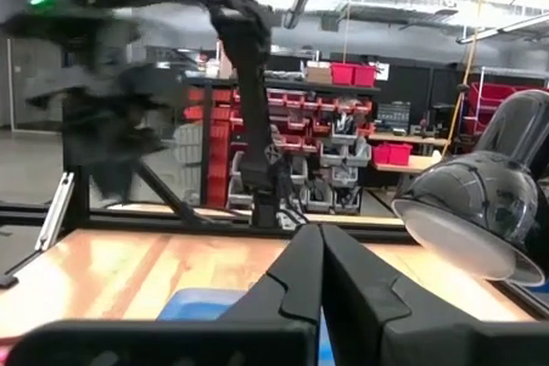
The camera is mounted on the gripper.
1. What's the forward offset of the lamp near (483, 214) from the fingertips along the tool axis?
~15.9 cm
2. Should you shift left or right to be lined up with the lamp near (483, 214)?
Right
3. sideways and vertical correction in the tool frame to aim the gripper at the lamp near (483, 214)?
13.5 cm to the right / 7.3 cm down
